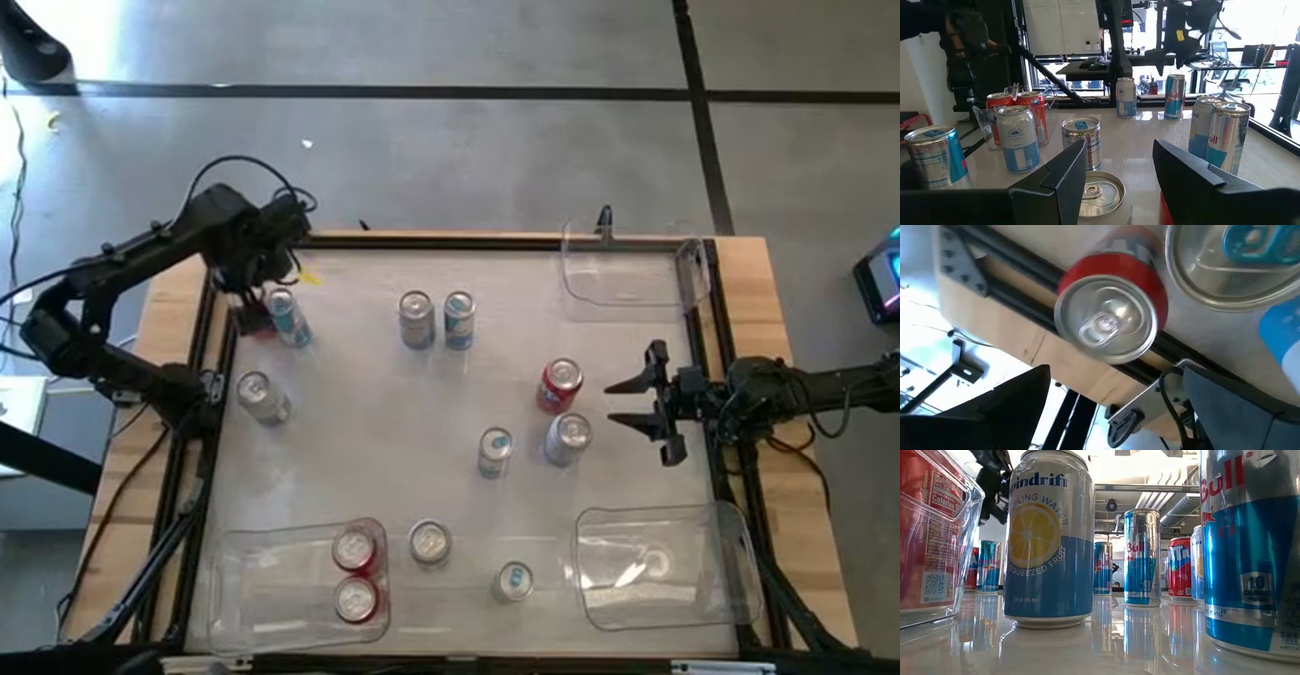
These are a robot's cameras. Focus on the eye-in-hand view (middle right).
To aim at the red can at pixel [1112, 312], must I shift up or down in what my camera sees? up
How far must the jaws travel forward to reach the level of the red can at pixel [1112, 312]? about 11 millimeters
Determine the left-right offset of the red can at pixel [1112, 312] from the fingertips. 4 millimeters left
